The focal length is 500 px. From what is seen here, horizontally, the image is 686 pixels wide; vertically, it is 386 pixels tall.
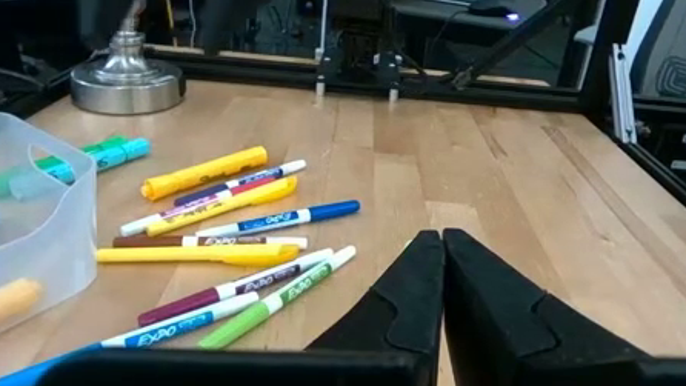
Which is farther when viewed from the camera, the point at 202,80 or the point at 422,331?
the point at 202,80

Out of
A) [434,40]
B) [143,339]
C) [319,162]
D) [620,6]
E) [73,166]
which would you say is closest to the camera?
[143,339]

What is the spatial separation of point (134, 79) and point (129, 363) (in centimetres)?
64.4

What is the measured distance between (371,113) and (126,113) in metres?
0.305

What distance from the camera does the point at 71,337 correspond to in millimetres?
306

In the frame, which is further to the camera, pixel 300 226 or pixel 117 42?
pixel 117 42

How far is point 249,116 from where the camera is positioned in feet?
2.100

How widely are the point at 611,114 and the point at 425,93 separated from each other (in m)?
0.285

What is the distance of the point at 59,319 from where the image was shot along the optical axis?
31.8 cm

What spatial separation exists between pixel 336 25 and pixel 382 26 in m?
0.064

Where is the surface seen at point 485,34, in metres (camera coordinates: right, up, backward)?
(0.330, 0.367, -1.108)

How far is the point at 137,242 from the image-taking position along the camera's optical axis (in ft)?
1.267

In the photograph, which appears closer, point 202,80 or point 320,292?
point 320,292

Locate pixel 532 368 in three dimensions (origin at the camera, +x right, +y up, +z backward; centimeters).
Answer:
(2.1, -1.9, -5.5)

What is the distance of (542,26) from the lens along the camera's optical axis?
698 mm

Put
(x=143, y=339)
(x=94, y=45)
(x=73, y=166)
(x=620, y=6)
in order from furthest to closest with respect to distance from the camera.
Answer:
(x=620, y=6), (x=73, y=166), (x=143, y=339), (x=94, y=45)

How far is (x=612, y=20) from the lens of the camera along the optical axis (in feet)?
2.236

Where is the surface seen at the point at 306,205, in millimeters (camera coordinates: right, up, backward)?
(-31, -10, -455)

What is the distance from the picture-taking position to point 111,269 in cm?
36.1

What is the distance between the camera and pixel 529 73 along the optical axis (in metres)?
0.769

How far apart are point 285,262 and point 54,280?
0.477 ft

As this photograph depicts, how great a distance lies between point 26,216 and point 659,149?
84.7 cm

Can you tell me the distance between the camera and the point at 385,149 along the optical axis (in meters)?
0.576
